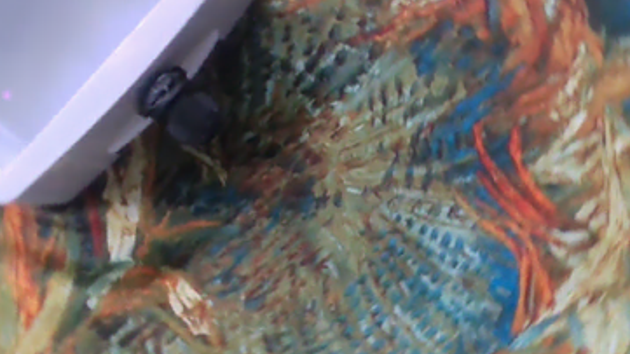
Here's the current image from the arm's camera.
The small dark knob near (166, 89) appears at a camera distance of 37.3 cm.
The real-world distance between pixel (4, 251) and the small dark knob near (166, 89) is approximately 14.6 cm.
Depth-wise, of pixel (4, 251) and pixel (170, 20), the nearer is pixel (170, 20).
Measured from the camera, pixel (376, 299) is 44.4 cm away.
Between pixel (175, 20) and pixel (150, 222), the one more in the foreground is pixel (175, 20).
